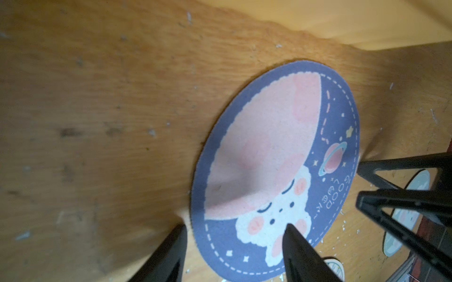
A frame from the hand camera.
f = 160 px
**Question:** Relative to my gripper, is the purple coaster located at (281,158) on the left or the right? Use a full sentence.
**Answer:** The purple coaster located at (281,158) is positioned to the gripper's right.

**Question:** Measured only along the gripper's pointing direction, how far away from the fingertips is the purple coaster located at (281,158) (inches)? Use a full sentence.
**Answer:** The forward offset of the purple coaster located at (281,158) from the gripper's fingertips along the gripper's pointing direction is 1.4 in.

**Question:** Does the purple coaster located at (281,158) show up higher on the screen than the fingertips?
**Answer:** Yes.

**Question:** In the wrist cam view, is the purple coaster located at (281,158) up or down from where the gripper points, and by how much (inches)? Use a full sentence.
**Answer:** Measured in the wrist cam image, the purple coaster located at (281,158)'s vertical distance from the end effector's aim line is 1.0 in up.

